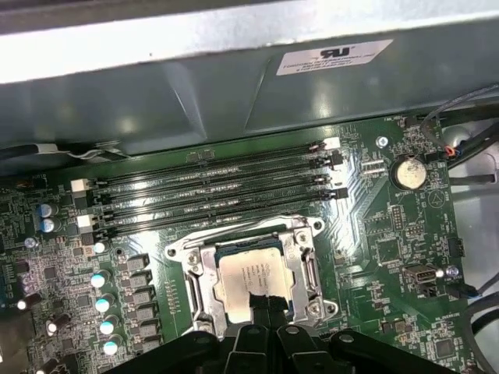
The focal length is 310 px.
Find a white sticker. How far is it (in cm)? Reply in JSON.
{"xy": [302, 61], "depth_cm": 8.8}
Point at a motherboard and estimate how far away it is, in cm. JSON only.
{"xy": [132, 253], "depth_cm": 19.4}
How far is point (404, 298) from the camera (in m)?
0.209
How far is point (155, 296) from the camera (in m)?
0.195
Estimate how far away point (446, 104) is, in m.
0.175
